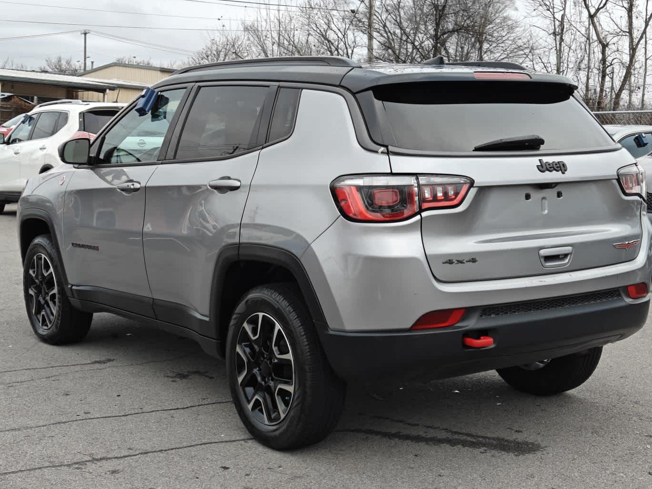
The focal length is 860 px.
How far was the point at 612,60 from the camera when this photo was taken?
102 feet

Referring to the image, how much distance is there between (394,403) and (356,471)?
1.00 m

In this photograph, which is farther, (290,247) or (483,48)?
(483,48)

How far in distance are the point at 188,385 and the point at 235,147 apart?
1589 mm

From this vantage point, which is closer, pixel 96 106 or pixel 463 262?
pixel 463 262

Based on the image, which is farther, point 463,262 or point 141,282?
point 141,282

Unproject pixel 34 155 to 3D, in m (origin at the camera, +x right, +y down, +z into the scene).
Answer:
(-4.83, -1.47, 14.33)

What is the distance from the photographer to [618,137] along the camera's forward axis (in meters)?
12.2

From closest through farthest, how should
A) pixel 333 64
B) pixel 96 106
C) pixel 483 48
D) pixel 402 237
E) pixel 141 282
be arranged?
pixel 402 237 → pixel 333 64 → pixel 141 282 → pixel 96 106 → pixel 483 48

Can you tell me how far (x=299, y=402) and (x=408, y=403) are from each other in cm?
113

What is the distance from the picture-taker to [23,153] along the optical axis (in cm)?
1460

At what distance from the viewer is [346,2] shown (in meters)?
40.3

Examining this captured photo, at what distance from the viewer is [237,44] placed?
52.5 meters

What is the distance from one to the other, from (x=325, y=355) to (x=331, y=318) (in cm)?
24

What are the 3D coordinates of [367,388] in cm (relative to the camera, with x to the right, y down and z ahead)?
(19, 66, 393)

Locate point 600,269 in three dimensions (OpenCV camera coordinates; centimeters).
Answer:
(125, 12, 392)

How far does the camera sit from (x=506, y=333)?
11.8 feet

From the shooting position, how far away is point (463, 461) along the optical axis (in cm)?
389

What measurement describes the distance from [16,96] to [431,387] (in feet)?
129

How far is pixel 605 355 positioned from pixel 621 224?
200 cm

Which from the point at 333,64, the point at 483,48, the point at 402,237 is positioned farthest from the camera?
the point at 483,48

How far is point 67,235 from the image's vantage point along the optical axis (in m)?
5.69

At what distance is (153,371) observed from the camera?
5.46 meters
